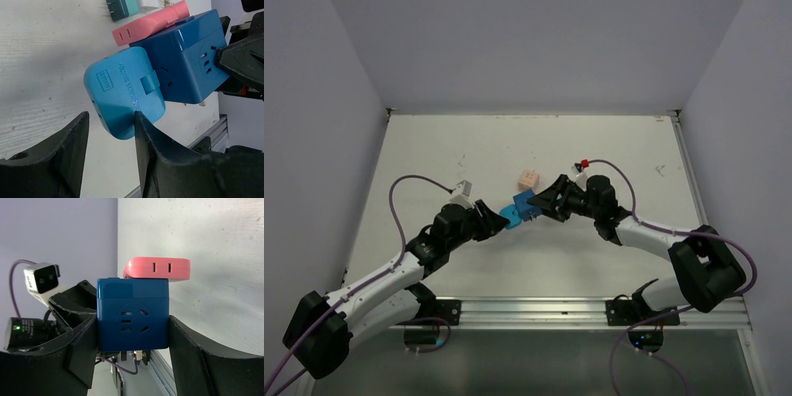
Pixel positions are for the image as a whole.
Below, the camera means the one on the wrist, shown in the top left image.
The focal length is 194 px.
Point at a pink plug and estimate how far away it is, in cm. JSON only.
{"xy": [152, 24], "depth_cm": 15.1}
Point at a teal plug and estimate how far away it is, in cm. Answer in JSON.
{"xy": [122, 5], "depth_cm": 29.4}
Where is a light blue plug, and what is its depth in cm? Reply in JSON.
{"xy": [124, 93], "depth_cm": 14.5}
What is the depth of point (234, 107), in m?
0.712
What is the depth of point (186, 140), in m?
0.495
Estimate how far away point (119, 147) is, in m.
0.318
